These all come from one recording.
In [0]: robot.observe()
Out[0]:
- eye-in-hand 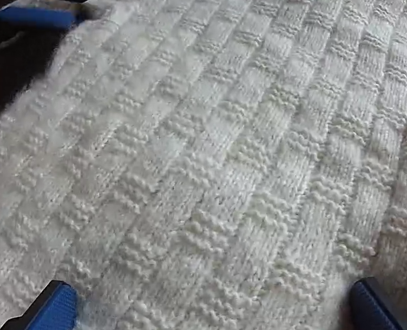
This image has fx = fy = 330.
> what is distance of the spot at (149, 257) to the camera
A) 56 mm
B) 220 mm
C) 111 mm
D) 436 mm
C
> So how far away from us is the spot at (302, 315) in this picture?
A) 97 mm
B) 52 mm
A
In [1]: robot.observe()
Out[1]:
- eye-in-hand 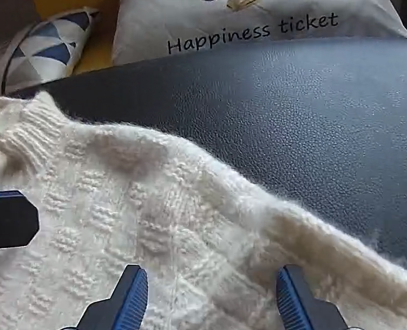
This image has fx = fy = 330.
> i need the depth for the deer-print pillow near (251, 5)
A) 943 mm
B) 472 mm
B
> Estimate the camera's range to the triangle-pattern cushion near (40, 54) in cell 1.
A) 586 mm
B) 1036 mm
A
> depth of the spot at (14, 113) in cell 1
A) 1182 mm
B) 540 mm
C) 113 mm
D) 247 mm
D
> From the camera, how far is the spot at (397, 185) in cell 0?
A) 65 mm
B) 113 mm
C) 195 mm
B
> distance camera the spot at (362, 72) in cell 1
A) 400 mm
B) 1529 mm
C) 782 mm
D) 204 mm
D
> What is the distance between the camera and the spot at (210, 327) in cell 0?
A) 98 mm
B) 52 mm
A
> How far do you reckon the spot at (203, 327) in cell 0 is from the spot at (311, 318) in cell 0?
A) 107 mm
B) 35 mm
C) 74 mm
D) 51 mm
B
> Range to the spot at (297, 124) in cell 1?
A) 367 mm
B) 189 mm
B
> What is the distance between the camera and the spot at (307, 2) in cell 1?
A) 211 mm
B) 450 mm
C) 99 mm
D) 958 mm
B
